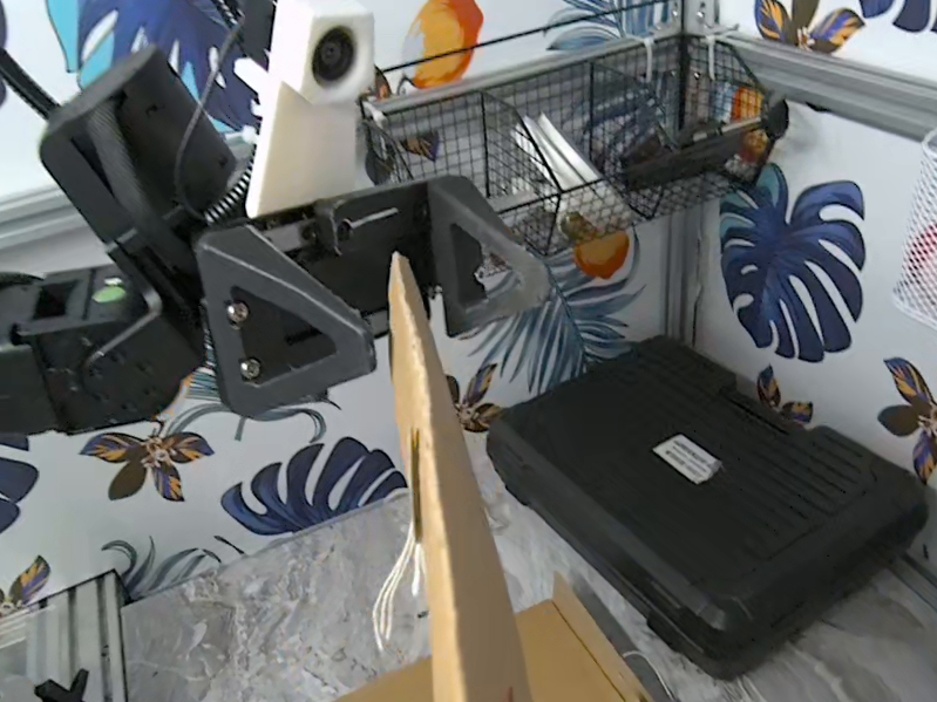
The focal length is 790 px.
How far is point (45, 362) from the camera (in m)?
0.382
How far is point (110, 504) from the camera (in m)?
0.835
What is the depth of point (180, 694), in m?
0.748
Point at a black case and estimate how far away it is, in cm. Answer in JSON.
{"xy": [738, 551], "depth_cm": 70.0}
